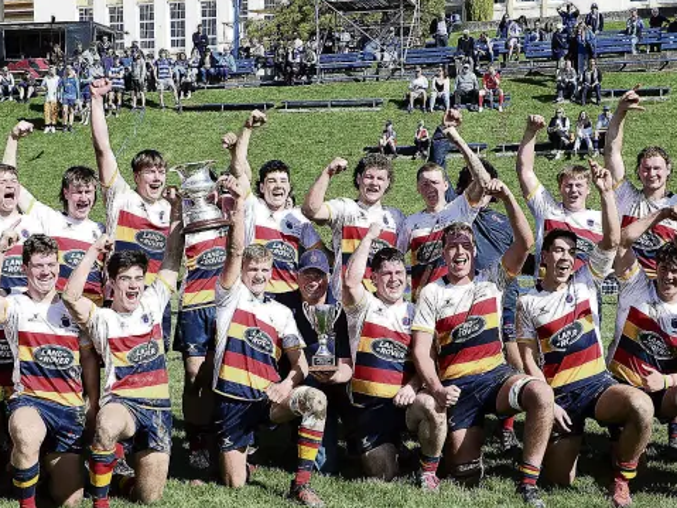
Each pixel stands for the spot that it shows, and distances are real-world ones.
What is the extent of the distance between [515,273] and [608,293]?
25.5 ft

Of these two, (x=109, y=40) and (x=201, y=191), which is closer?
(x=201, y=191)

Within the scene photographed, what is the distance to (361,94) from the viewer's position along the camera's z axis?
30477 mm

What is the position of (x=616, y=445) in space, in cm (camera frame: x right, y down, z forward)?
(168, 115, 700)

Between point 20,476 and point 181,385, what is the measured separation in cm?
418

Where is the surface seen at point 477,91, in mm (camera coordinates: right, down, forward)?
(3383, -3983, 28250)

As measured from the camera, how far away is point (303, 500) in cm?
679

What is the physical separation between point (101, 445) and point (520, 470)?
8.32 feet

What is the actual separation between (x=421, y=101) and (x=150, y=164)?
21.1 metres

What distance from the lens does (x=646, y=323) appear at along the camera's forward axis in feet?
24.0

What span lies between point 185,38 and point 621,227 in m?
45.4

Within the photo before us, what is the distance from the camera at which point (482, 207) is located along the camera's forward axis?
832 cm

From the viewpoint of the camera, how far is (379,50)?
111 ft

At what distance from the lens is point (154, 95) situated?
105 ft

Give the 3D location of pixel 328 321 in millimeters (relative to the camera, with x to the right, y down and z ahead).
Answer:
(-65, 438, 7387)

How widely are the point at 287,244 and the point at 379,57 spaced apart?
2564 cm

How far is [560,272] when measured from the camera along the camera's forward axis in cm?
716

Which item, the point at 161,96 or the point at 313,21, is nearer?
the point at 161,96

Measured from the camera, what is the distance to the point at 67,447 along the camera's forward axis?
21.8 feet

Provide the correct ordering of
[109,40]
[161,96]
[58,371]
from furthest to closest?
1. [109,40]
2. [161,96]
3. [58,371]

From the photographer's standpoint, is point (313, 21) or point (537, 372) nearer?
point (537, 372)

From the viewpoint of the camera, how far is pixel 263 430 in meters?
8.64

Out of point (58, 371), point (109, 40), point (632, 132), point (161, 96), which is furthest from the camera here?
point (109, 40)
